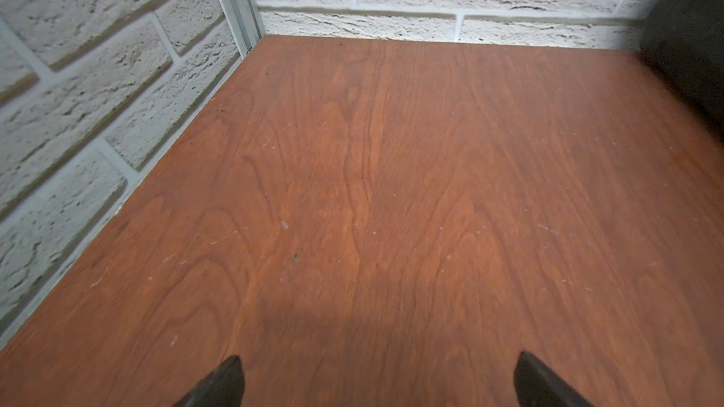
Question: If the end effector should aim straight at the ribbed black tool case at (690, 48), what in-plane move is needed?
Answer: 11.5 inches right and 3.8 inches up

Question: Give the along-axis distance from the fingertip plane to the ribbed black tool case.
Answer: 9.2 inches

